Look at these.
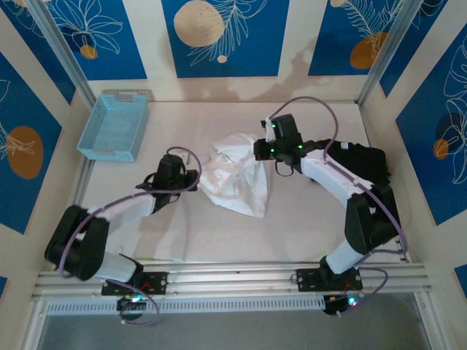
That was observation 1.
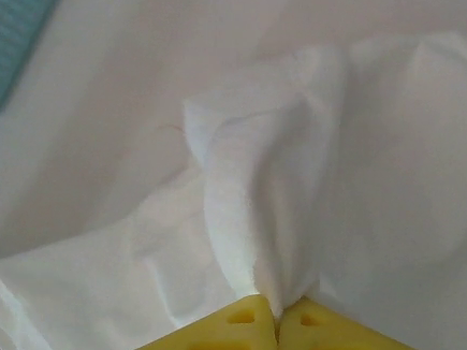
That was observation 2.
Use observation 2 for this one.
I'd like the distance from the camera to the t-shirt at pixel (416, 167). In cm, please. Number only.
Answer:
24.1
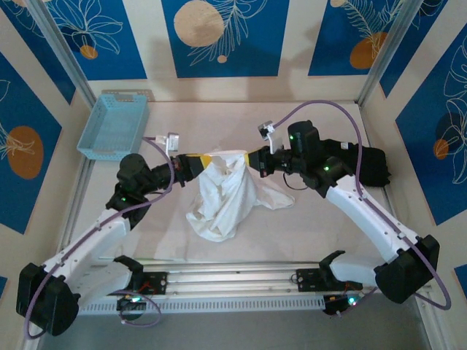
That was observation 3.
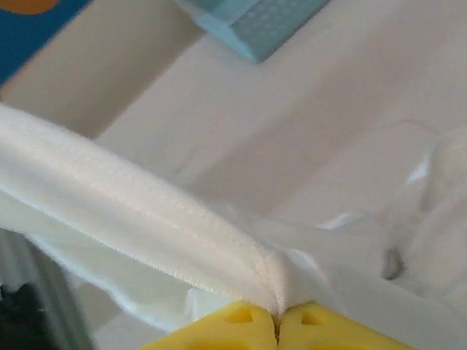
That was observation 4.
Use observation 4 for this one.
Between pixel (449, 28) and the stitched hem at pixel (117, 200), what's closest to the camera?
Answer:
stitched hem at pixel (117, 200)
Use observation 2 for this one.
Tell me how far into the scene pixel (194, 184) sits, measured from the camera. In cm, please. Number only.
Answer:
30.8
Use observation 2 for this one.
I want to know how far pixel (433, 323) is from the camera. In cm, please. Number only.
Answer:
21.6
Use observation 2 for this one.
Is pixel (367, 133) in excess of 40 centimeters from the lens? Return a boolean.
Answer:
False
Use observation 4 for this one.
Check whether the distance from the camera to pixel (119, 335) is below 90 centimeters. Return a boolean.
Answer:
True
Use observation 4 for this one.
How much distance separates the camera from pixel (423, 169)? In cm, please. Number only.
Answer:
36.2
